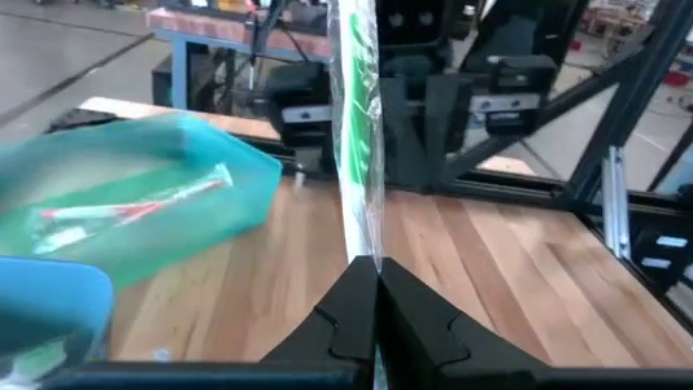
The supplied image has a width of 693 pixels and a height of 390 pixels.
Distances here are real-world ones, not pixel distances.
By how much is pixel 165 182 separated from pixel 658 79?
2.067ft

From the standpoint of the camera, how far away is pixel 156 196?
0.435 m

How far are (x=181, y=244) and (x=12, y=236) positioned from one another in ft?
0.476

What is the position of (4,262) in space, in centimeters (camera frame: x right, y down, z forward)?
(-20.8, 4.1, 24.6)

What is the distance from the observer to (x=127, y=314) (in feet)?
1.070

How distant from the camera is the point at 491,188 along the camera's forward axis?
2.042 feet

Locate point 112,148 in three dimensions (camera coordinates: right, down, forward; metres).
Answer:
(-0.276, -0.055, 0.487)

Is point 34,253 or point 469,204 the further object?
point 469,204

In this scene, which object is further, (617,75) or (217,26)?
(217,26)

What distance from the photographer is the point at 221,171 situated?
0.488 m

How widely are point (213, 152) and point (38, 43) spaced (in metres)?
4.335

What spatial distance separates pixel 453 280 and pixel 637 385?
1.403ft

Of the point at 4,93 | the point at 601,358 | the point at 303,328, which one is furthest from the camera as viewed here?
the point at 4,93

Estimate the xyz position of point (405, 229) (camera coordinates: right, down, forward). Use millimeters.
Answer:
(72, 43, 517)

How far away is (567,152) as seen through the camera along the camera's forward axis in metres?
2.967

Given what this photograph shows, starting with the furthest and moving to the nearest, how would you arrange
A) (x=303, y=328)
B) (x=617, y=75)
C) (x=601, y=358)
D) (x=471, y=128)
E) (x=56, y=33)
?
(x=56, y=33), (x=617, y=75), (x=601, y=358), (x=471, y=128), (x=303, y=328)

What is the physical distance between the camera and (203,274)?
38.2cm

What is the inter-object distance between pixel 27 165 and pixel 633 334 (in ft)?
2.085

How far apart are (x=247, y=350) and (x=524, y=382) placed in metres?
0.314

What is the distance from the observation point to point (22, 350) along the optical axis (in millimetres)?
254

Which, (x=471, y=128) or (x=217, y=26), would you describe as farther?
(x=217, y=26)

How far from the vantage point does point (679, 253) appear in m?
0.679

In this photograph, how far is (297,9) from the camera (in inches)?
66.29
